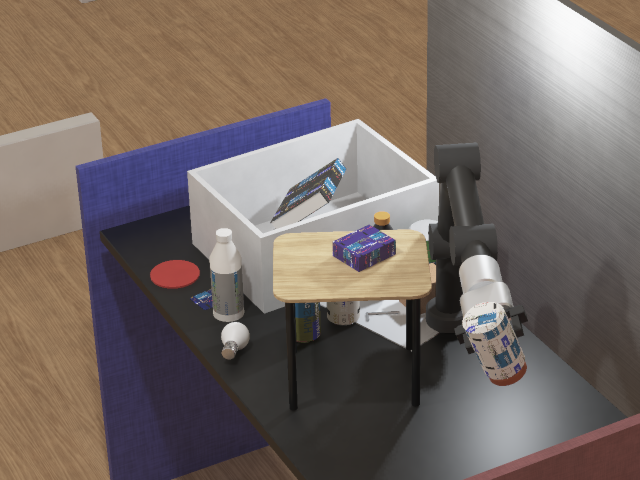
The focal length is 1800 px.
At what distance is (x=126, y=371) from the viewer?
13.105 feet

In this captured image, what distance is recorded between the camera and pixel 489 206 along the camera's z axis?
12.649ft

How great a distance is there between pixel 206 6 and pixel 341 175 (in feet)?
9.832

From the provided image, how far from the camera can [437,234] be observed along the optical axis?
10.719 feet

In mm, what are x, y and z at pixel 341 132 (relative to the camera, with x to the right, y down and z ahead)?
(44, -222, 3714)

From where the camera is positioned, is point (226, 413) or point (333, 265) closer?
point (333, 265)

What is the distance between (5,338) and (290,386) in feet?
5.743

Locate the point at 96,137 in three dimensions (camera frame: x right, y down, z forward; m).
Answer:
(-0.628, -0.288, 5.047)

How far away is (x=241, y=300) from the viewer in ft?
11.191

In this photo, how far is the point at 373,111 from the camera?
5741mm

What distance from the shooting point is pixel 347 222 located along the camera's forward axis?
11.296 ft

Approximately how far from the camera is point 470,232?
119.60 inches

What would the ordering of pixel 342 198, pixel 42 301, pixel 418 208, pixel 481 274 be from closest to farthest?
pixel 481 274 → pixel 418 208 → pixel 342 198 → pixel 42 301

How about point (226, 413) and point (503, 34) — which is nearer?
point (503, 34)

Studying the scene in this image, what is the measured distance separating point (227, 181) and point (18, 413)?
1134mm

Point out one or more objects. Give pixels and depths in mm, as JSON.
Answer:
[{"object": "jar", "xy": [495, 343], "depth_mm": 2809}, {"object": "bulb", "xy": [234, 339], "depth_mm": 3299}]

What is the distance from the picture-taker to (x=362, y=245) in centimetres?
311.2

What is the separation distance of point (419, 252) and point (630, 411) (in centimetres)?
68.8
